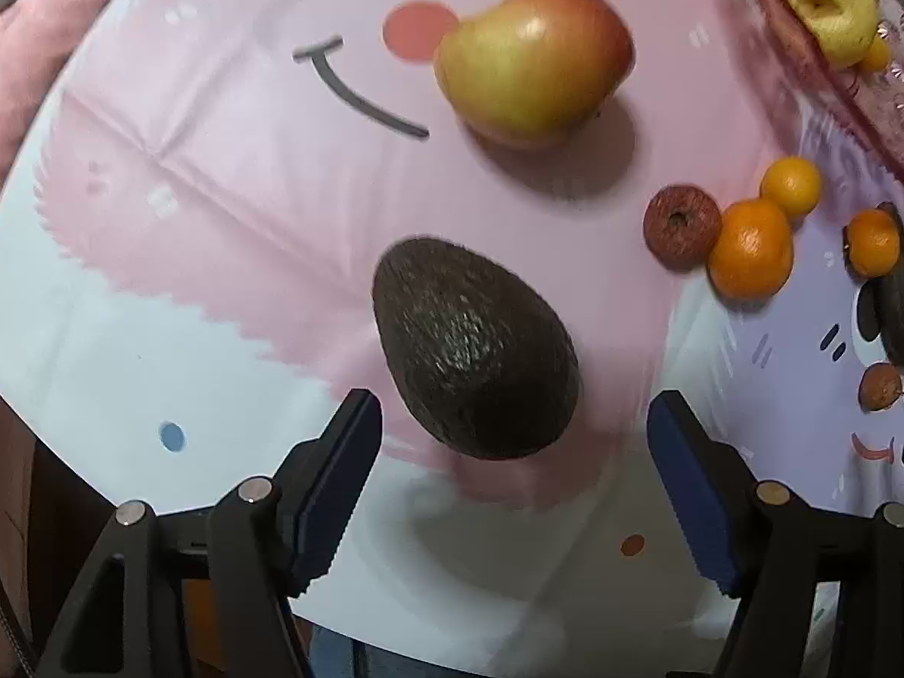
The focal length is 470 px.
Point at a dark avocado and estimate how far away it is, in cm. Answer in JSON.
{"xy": [474, 345], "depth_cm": 13.1}
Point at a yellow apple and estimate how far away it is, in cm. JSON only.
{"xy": [824, 4], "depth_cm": 17.7}
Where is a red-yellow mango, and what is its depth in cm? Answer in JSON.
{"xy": [533, 62], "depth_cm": 12.7}
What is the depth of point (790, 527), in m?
0.061
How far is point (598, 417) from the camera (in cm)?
19.1
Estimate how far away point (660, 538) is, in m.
0.198
